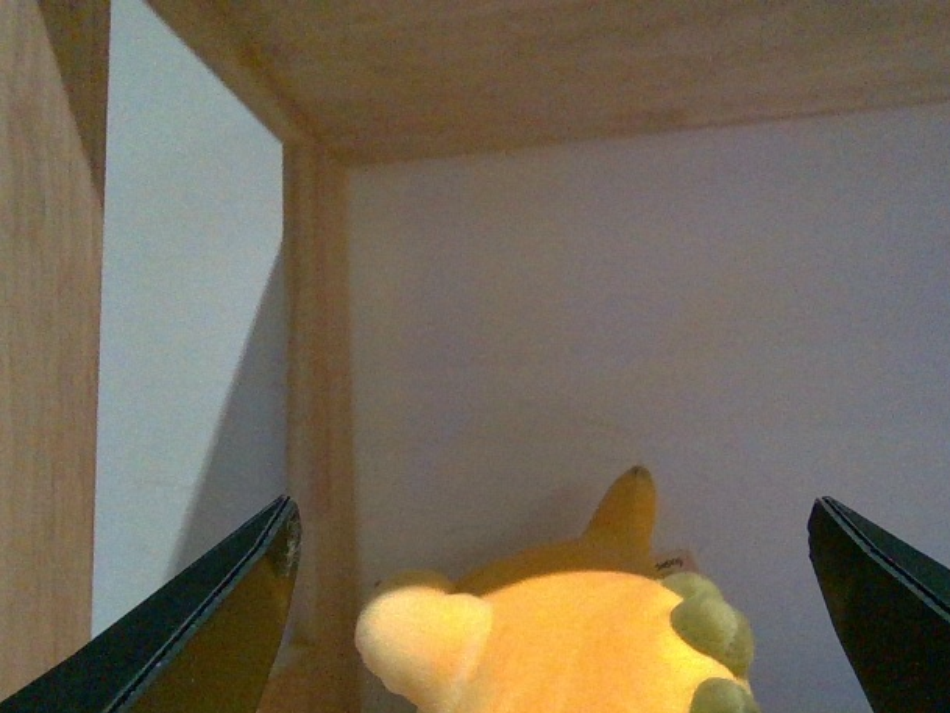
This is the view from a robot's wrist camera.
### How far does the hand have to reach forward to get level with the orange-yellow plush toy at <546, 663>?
52 mm.

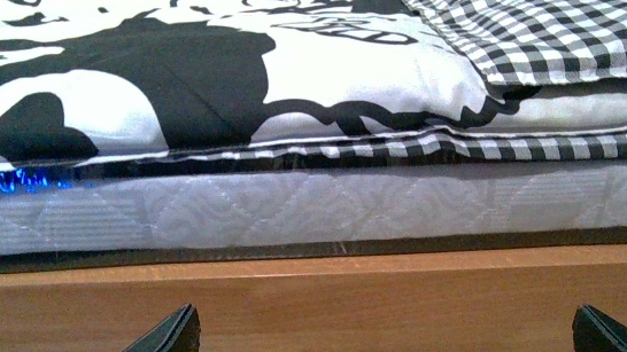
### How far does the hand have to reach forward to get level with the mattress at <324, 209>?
187 mm.

